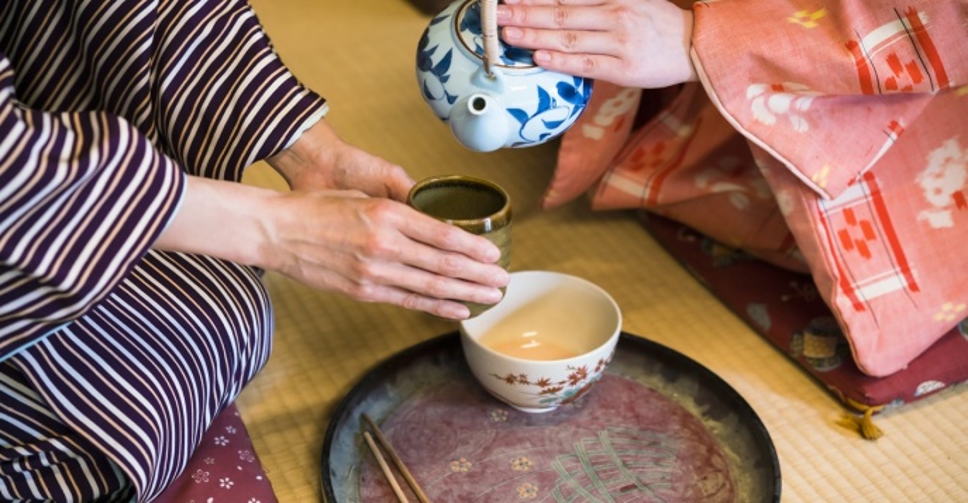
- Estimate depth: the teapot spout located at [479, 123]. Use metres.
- The teapot spout located at [479, 123] sits about 1.254 metres away.
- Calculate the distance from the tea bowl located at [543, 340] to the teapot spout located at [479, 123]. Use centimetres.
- About 24.6 centimetres, straight-line.
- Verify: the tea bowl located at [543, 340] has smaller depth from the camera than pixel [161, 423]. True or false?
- false
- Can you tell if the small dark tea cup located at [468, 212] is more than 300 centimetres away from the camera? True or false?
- false
